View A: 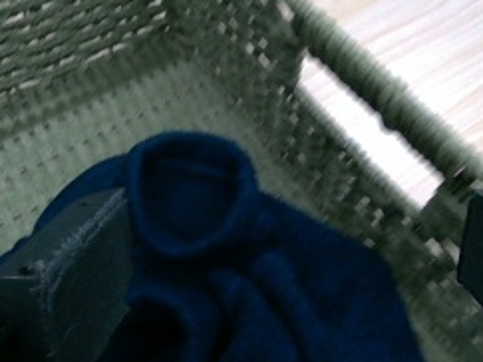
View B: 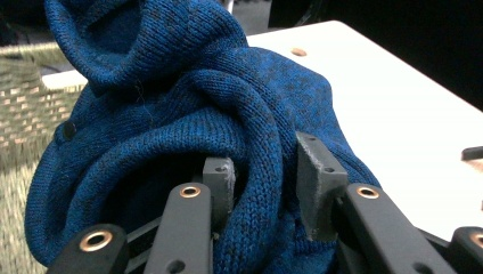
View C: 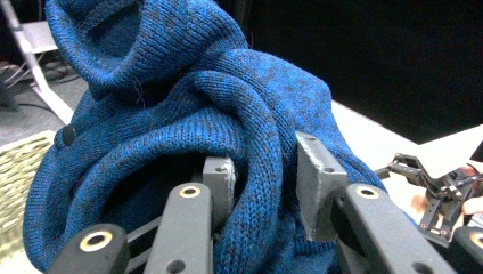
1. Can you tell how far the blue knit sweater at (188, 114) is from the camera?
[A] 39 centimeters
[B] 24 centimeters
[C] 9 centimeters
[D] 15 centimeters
[C] 9 centimeters
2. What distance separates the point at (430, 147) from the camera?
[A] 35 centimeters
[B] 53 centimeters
[A] 35 centimeters
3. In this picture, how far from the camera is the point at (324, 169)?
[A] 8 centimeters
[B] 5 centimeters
[A] 8 centimeters
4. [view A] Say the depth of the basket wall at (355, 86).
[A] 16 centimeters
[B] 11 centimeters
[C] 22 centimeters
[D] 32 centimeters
[A] 16 centimeters
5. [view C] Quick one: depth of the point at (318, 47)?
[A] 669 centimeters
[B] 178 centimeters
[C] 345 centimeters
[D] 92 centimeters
[D] 92 centimeters
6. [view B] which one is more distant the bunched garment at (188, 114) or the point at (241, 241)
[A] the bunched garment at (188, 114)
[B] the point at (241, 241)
[A] the bunched garment at (188, 114)
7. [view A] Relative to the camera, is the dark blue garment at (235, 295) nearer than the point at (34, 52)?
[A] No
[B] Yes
[B] Yes
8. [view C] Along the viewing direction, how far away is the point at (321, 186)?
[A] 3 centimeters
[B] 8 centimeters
[B] 8 centimeters
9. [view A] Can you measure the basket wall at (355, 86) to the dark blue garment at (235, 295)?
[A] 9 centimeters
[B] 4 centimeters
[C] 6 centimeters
[A] 9 centimeters
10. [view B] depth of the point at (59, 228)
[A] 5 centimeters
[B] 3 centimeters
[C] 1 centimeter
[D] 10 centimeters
[D] 10 centimeters
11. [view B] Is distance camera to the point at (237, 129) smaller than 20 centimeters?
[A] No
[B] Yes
[B] Yes
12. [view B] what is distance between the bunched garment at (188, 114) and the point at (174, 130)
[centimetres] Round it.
1 centimeter.
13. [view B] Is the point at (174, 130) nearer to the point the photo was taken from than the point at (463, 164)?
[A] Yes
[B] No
[A] Yes
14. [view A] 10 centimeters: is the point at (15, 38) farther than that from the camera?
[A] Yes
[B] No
[A] Yes
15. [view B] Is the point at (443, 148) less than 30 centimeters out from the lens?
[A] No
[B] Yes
[A] No
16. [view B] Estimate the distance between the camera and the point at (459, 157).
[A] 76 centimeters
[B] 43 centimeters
[B] 43 centimeters
